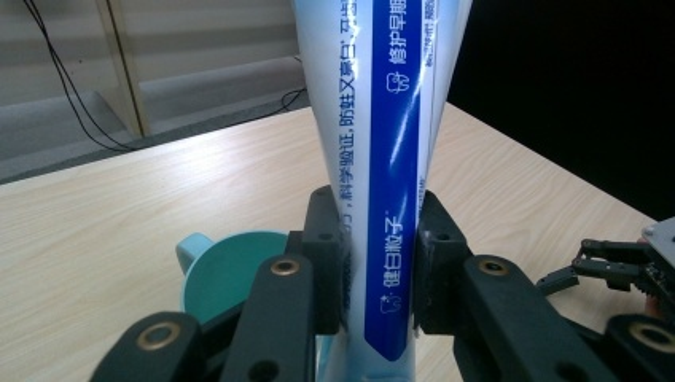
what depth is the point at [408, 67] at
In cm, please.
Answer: 7.7
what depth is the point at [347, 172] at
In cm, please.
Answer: 8.3
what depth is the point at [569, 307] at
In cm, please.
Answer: 34.4
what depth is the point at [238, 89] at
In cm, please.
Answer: 181.9
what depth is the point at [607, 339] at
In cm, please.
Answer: 5.9
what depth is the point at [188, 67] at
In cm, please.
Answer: 144.9
